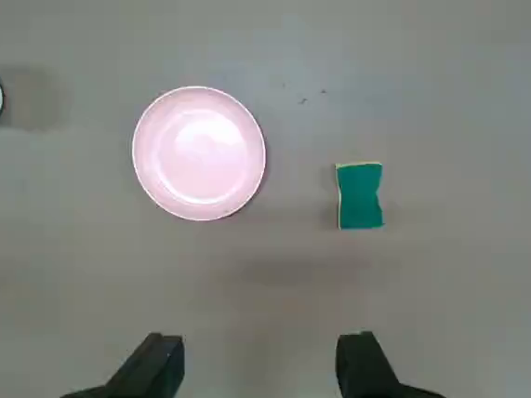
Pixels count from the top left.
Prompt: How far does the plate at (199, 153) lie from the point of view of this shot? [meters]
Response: 0.557 meters

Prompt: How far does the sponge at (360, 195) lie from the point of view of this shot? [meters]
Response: 0.563 meters

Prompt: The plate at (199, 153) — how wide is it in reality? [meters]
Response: 0.200 meters

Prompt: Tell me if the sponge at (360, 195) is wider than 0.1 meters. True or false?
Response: false

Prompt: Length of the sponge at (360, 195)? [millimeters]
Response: 104 millimeters

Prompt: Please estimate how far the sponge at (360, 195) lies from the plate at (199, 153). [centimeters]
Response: 25.8 centimeters

